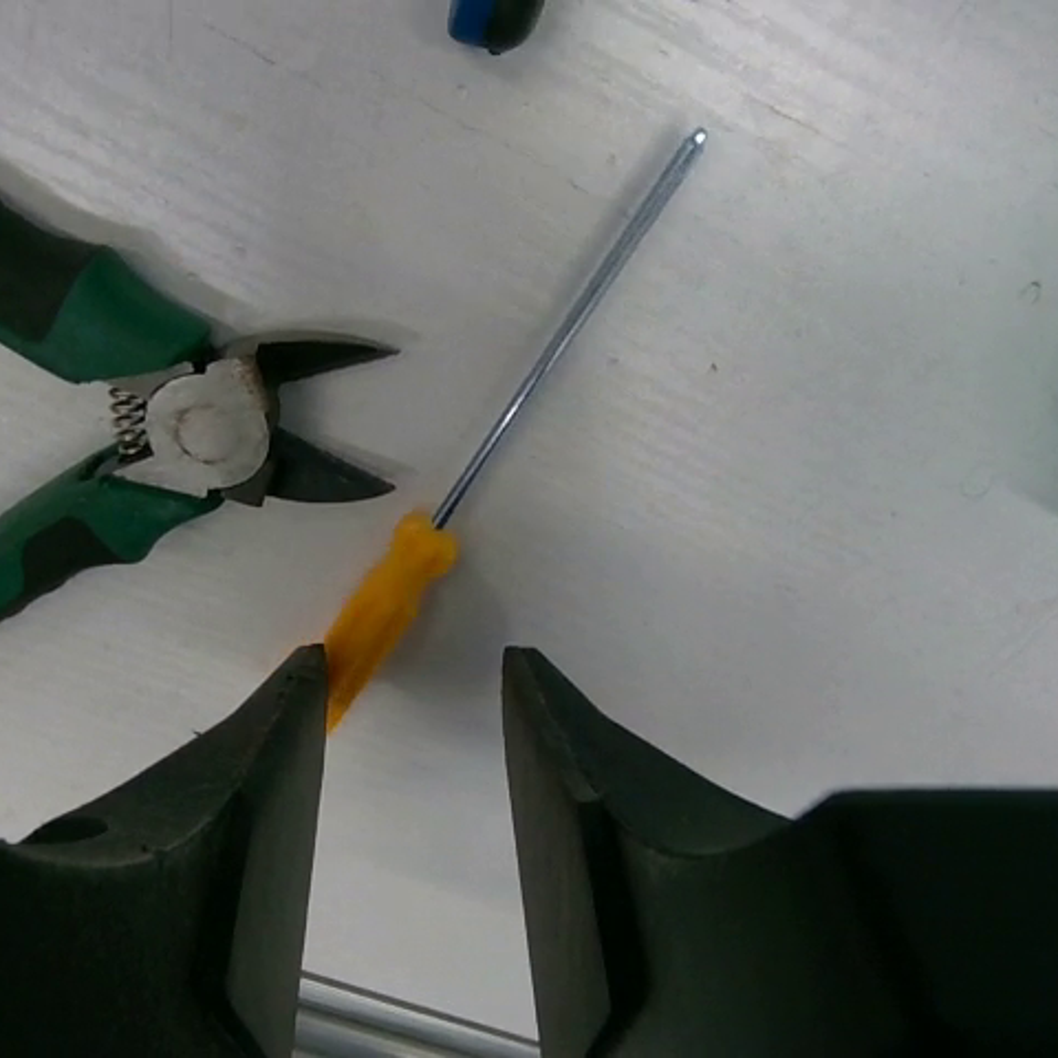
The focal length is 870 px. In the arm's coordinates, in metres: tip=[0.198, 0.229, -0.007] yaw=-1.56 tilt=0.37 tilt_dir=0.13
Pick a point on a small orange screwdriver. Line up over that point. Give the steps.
Small orange screwdriver: at (380, 611)
Spot straight below the gripper: (413, 642)
Offset right in the image ≈ -0.006 m
Offset up in the image ≈ 0.009 m
Image right, in the arm's axes = (cos(yaw), sin(yaw)) = (cos(-1.56), sin(-1.56)) = (0.011, -1.000)
Image up, in the arm's axes = (-sin(yaw), cos(yaw)) = (1.000, 0.011)
Move = offset right × image right + offset up × image up = -0.006 × (0.011, -1.000) + 0.009 × (1.000, 0.011) = (0.009, 0.006) m
Target = tip + move = (0.198, 0.229) + (0.009, 0.006) = (0.207, 0.235) m
Distance to move = √(0.009² + 0.006²) = 0.011 m
Lined up before moving (within 0.02 m)? 0.011 < 0.02, so yes
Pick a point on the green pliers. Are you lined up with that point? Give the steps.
Green pliers: at (199, 439)
Spot straight below the gripper: (413, 642)
Offset right in the image ≈ -0.031 m
Offset up in the image ≈ 0.043 m
Image right, in the arm's axes = (cos(yaw), sin(yaw)) = (cos(-1.56), sin(-1.56)) = (0.011, -1.000)
Image up, in the arm's axes = (-sin(yaw), cos(yaw)) = (1.000, 0.011)
Move = offset right × image right + offset up × image up = -0.031 × (0.011, -1.000) + 0.043 × (1.000, 0.011) = (0.043, 0.031) m
Target = tip + move = (0.198, 0.229) + (0.043, 0.031) = (0.241, 0.260) m
Distance to move = √(0.043² + 0.031²) = 0.053 m
Lined up (within 0.02 m)? 0.053 ≥ 0.02, so no
